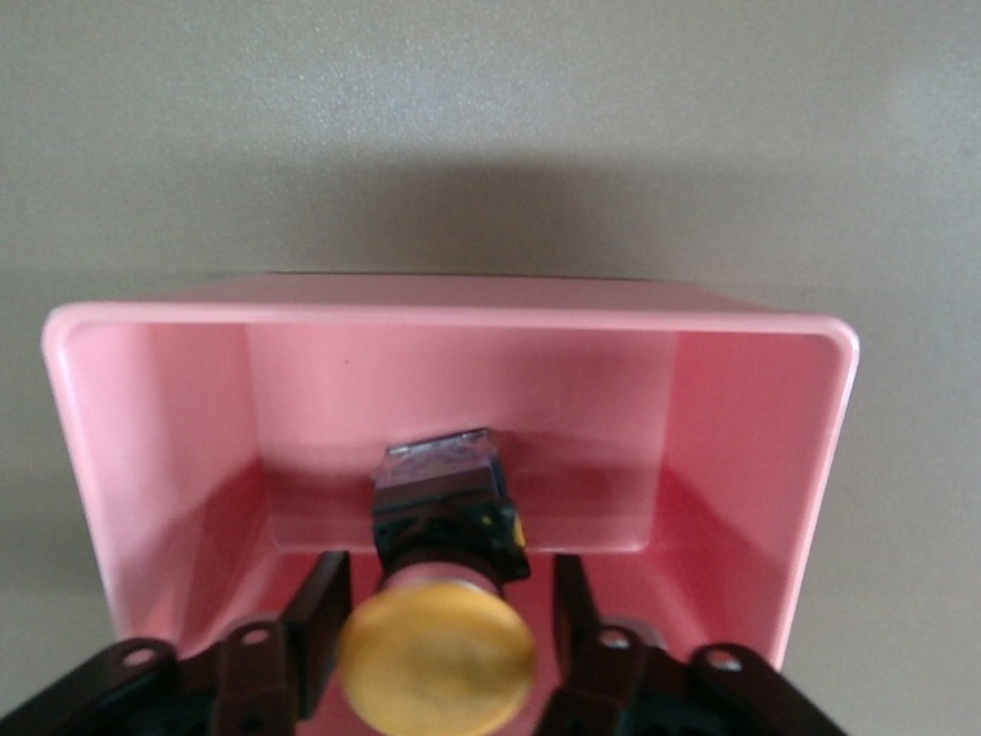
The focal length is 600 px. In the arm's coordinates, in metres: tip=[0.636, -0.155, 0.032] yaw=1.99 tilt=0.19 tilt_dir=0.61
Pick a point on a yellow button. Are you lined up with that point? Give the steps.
Yellow button: pixel (437, 661)
Going straight down, the gripper lands at: (456, 513)
Gap right in the picture ≈ -0.002 m
Gap up in the picture ≈ 0.017 m, ignoring height (the point only appears below the landing spot because of the viewpoint)
Picture right, in the arm's axes = (cos(yaw), sin(yaw)) = (cos(1.99), sin(1.99)) = (-0.407, 0.913)
Picture up, in the arm's axes = (-sin(yaw), cos(yaw)) = (-0.913, -0.407)
Move = gap right × picture right + gap up × picture up = -0.002 × (-0.407, 0.913) + 0.017 × (-0.913, -0.407) = (-0.015, -0.009) m
Target = tip + move = (0.636, -0.155) + (-0.015, -0.009) = (0.621, -0.164) m
Distance to move = √((-0.015)² + (-0.009)²) = 0.017 m
Lined up (within 0.02 m)? 0.017 < 0.02, so yes
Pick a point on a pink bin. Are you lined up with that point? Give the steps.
Pink bin: pixel (155, 445)
Going straight down, the gripper lands at: (456, 513)
Gap right in the picture ≈ -0.063 m
Gap up in the picture ≈ 0.053 m
Picture right, in the arm's axes = (cos(yaw), sin(yaw)) = (cos(1.99), sin(1.99)) = (-0.407, 0.913)
Picture up, in the arm's axes = (-sin(yaw), cos(yaw)) = (-0.913, -0.407)
Move = gap right × picture right + gap up × picture up = -0.063 × (-0.407, 0.913) + 0.053 × (-0.913, -0.407) = (-0.023, -0.079) m
Target = tip + move = (0.636, -0.155) + (-0.023, -0.079) = (0.613, -0.234) m
Distance to move = √((-0.023)² + (-0.079)²) = 0.082 m
Lined up (within 0.02 m)? 0.082 ≥ 0.02, so no
